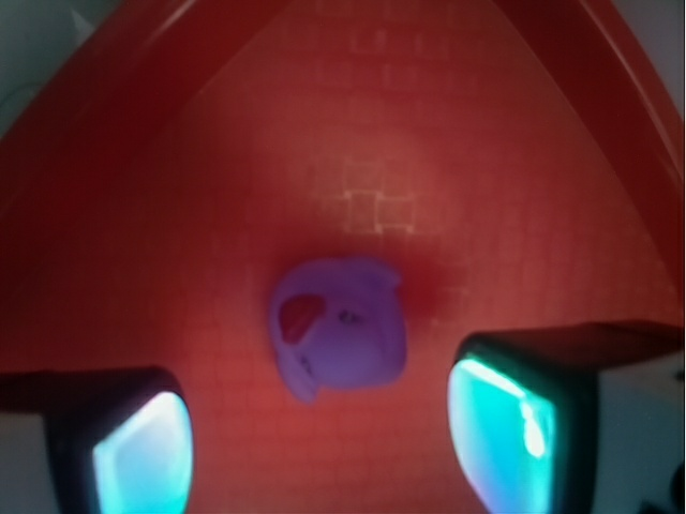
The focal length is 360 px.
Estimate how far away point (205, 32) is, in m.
0.072
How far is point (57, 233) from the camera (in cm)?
8.0
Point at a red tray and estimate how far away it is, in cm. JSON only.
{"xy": [450, 129], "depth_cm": 8.9}
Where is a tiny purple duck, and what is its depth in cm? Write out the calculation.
Location: (341, 335)
Edge pixels: (330, 259), (343, 388)
Span in the image = √((343 - 330)² + (388 - 259)²) = 130 px
Physical span ≈ 2.9 cm
Depth = focal length · physical span / span in the image = 360 · 2.9 / 130 = 8.0 cm
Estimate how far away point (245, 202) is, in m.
0.086
